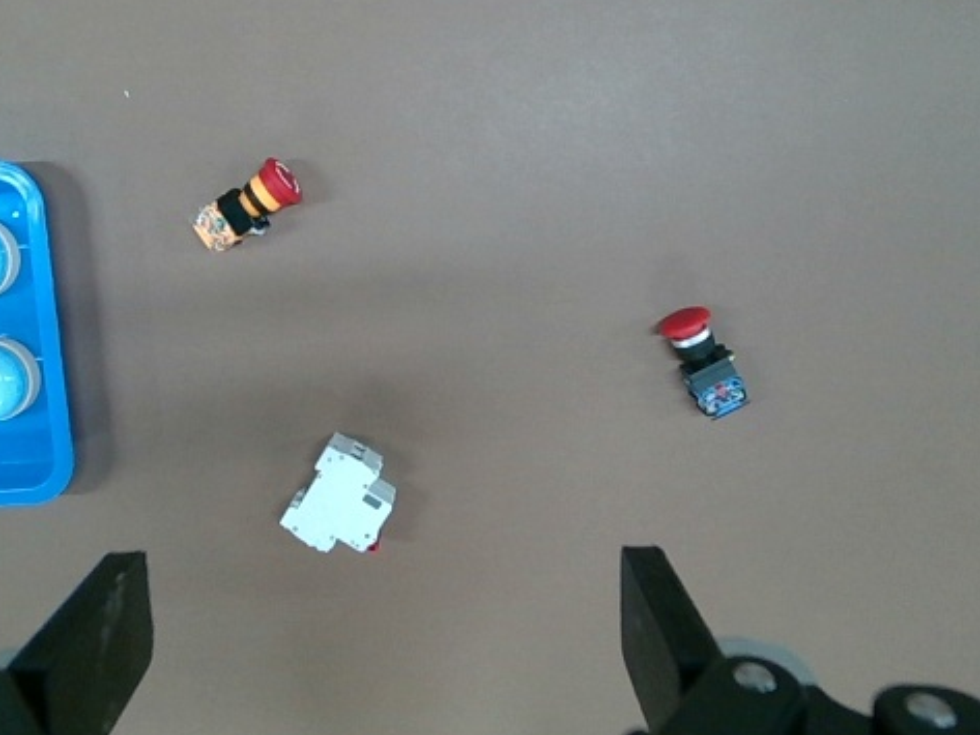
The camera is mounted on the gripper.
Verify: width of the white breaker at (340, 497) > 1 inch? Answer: Yes.
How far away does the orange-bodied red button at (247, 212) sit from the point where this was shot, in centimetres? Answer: Around 57.9 centimetres.
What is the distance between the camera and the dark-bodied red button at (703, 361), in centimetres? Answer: 58.3 centimetres from the camera.
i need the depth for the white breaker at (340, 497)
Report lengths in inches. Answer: 23.4 inches.
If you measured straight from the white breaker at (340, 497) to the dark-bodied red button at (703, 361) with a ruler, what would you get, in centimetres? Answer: Straight line: 28.5 centimetres.
